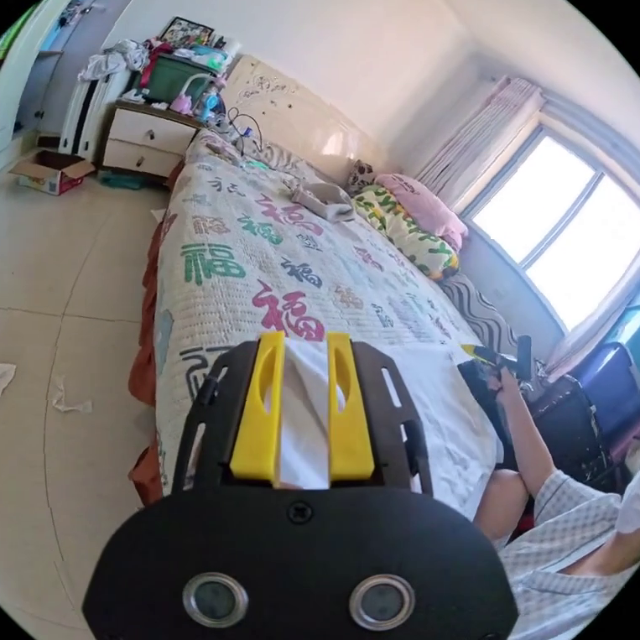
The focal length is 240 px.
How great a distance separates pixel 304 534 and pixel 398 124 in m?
2.894

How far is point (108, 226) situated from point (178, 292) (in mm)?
1024

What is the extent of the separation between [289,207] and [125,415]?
0.813 m

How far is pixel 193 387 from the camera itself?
208 mm

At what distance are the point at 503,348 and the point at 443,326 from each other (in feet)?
2.886

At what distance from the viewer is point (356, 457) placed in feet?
0.208

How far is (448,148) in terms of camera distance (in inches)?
72.43

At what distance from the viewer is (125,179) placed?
3.171ft

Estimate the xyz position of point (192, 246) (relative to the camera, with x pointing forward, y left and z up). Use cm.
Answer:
(34.9, 21.2, 12.6)

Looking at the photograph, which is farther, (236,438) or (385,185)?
(385,185)

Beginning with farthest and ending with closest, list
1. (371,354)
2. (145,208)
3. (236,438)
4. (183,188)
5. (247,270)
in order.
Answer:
(145,208), (183,188), (247,270), (371,354), (236,438)

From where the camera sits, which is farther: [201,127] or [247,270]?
[201,127]

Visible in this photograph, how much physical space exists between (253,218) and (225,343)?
16.03 inches

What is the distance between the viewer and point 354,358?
0.103 m

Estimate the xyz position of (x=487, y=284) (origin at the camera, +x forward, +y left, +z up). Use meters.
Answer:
(1.709, -1.426, 0.304)

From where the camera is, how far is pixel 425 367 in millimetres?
528

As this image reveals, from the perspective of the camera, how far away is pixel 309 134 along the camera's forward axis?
1695 millimetres

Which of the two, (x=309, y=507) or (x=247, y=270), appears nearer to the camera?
(x=309, y=507)

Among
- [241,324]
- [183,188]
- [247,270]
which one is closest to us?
[241,324]

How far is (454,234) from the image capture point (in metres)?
1.652

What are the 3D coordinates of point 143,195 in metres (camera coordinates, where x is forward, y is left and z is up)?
(1.049, 1.039, 0.758)

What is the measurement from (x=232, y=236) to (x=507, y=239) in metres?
2.400

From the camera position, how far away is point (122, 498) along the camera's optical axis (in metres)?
0.324
